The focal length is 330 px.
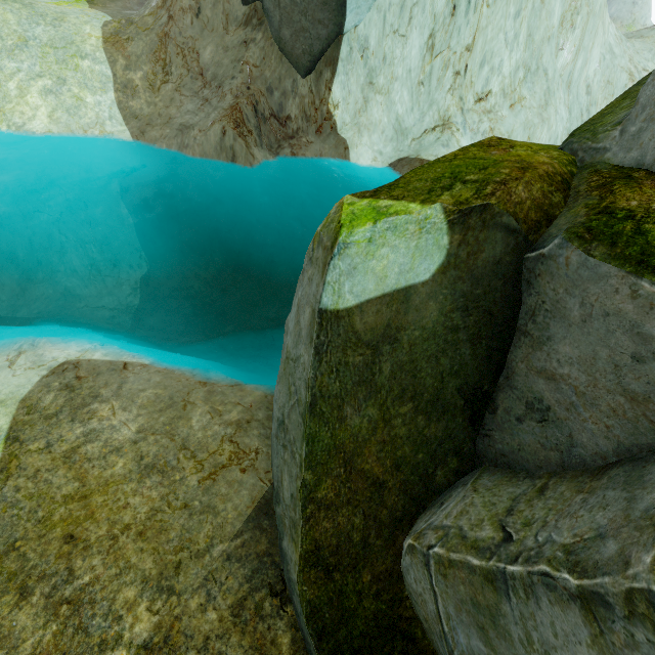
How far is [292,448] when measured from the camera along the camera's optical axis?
520 cm

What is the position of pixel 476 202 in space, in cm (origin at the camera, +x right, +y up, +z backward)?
(160, 135, -352)

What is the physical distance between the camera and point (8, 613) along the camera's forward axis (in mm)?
4793

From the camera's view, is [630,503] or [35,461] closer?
[630,503]

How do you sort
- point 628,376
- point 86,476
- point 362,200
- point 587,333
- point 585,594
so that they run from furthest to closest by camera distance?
point 86,476, point 362,200, point 587,333, point 628,376, point 585,594

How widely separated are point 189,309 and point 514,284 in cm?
1560

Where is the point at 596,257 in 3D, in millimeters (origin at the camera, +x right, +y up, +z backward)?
(2230, 582, -2719)

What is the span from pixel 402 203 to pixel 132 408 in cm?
674

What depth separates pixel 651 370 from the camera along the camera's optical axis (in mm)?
2463

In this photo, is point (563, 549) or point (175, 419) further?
point (175, 419)

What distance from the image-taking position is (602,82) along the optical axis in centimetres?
2197

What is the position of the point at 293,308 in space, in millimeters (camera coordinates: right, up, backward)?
(-638, 352, -6090)

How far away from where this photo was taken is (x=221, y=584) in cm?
533

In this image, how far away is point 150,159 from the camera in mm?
15648

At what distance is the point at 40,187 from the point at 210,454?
620 inches

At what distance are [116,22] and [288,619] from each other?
81.8 feet

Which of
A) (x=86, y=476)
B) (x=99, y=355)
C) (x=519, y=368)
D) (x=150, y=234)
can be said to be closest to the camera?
(x=519, y=368)

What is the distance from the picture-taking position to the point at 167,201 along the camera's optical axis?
1611 centimetres

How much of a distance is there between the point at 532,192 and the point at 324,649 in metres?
6.45

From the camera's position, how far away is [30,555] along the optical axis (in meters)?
5.24

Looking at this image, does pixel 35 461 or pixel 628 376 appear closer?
pixel 628 376

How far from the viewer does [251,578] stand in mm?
5430

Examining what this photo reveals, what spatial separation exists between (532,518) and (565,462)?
0.73 m
